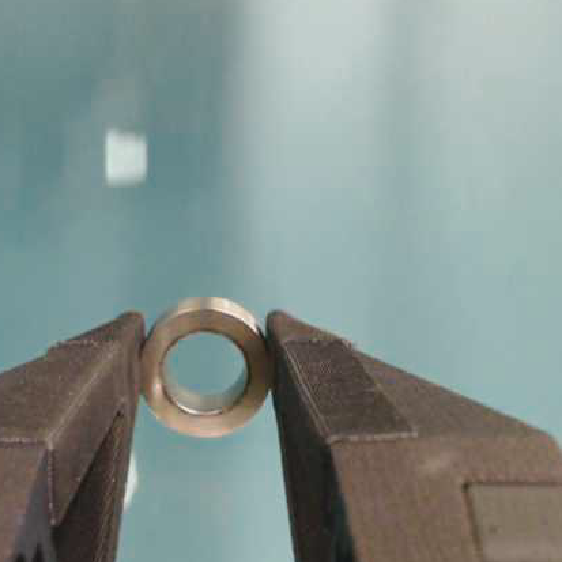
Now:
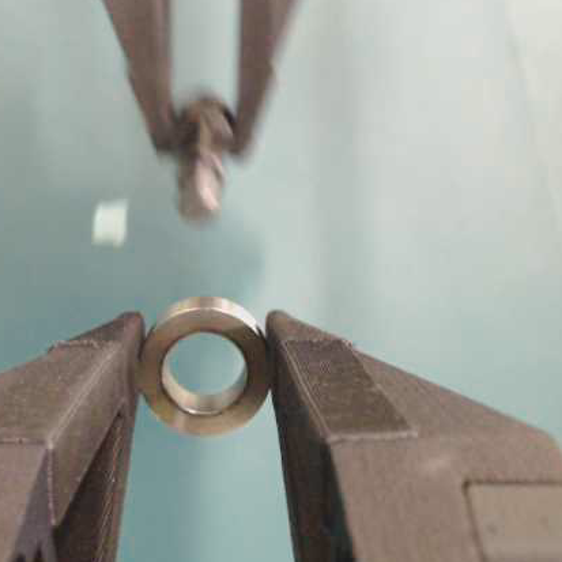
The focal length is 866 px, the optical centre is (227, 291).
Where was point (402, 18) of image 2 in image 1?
out of view
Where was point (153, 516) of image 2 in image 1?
[193, 249]
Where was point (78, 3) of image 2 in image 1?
out of view
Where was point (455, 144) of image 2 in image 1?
out of view
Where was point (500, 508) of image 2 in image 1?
on the gripper
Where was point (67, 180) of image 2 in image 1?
out of view
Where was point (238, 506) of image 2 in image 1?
[291, 240]
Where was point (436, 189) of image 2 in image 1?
out of view
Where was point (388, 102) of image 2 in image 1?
out of view
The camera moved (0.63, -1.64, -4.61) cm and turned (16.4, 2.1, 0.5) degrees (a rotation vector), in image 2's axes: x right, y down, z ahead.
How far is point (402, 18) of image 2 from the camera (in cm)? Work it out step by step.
Same point in image 1: out of view, so can't triangulate
Depth ~ 41.6 cm
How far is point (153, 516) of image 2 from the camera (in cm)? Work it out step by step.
Same point in image 1: (193, 249)
Lens distortion: small
Without the rotation = (193, 249) rotated by (-16.4, -2.1, -0.5) degrees = (160, 502)
Parallax in y = 502 - 516 = -14 px
Pixels from centre = 502 - 291 = 211 px
Depth = (focal length * move down - pixels from centre * move ahead) / parallax = (866 * (-1.64) - 211 * (-4.61)) / (-14) = (-1420.24 - (-972.71)) / (-14) = -447.53 / (-14) = 32.0 cm
